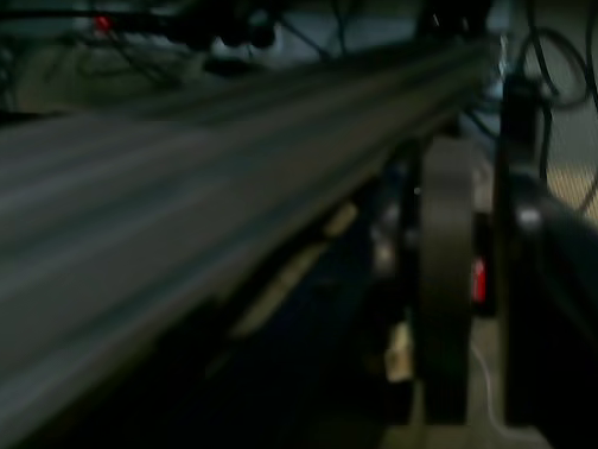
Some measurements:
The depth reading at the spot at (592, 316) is 7.1 centimetres.
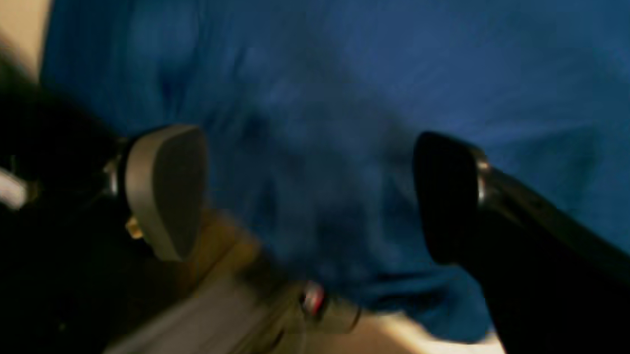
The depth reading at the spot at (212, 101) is 25.3 centimetres.
